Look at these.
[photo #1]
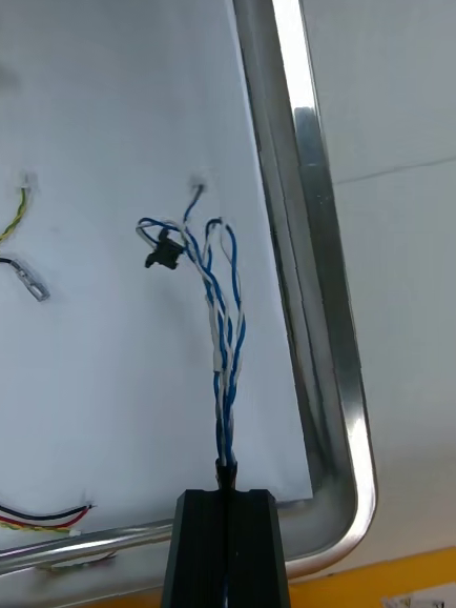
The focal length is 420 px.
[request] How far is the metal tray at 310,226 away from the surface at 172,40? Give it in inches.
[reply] ~4.0 in.
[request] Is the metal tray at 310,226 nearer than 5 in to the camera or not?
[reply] No.
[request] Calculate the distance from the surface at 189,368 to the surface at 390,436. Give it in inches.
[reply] ~4.5 in.
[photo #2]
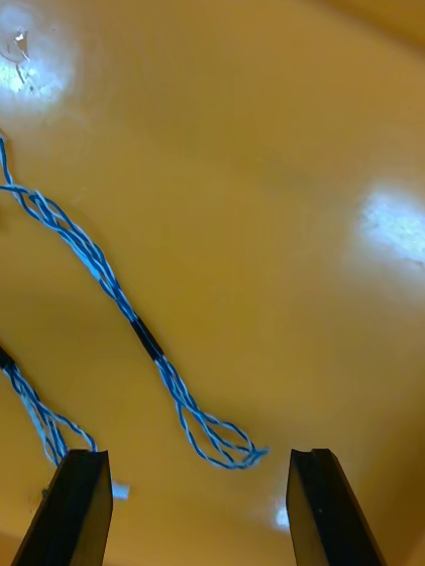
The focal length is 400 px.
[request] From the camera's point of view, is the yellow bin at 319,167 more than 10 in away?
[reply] No.
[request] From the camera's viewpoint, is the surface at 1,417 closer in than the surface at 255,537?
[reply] Yes.
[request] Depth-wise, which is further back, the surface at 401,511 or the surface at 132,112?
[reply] The surface at 401,511.
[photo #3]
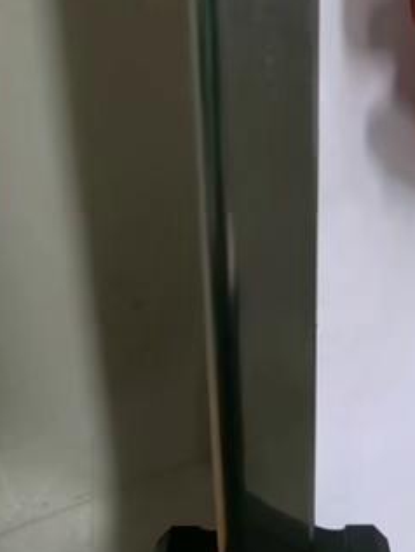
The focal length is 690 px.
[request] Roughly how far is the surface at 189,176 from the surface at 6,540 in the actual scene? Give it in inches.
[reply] ~2.4 in.
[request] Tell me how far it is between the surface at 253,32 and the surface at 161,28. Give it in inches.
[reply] ~0.9 in.
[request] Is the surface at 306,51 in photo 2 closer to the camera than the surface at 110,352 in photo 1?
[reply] Yes.
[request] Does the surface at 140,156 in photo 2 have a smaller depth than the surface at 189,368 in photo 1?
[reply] Yes.
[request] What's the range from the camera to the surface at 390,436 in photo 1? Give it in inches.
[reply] ~8.7 in.
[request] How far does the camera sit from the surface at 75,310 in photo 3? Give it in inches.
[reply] ~3.8 in.
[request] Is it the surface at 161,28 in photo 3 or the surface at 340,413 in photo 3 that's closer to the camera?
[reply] The surface at 161,28 in photo 3.
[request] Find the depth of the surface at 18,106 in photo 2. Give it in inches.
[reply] ~5.7 in.
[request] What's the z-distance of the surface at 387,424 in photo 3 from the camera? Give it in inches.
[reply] ~5.3 in.
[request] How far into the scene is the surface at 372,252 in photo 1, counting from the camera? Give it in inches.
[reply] ~7.9 in.
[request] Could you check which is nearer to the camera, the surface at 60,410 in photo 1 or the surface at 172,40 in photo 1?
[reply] The surface at 172,40 in photo 1.
